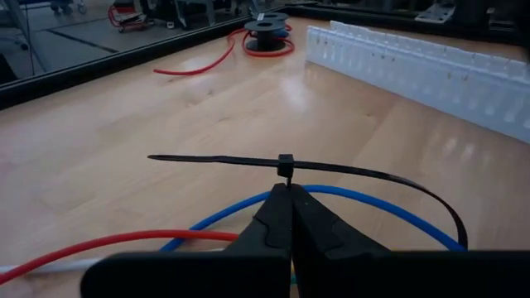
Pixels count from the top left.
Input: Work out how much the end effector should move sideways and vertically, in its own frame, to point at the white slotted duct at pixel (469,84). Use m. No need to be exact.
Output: 0.17 m right and 0.03 m up
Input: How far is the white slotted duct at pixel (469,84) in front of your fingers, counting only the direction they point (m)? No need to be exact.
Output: 0.15 m
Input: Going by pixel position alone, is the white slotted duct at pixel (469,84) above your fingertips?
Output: Yes
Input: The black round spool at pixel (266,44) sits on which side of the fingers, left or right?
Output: Left
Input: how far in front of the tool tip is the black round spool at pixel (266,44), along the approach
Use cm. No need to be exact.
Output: 37 cm
